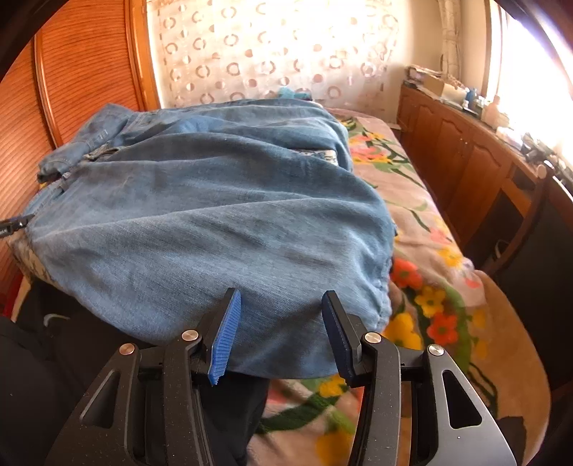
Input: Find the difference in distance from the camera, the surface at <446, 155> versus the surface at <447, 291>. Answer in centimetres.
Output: about 68.8 centimeters
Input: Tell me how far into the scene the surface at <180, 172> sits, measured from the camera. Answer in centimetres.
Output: about 18.1 centimeters
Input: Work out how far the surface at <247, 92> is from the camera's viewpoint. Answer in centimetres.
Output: about 178.7 centimeters
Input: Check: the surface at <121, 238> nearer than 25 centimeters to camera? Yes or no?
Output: yes
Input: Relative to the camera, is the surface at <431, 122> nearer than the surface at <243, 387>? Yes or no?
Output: no
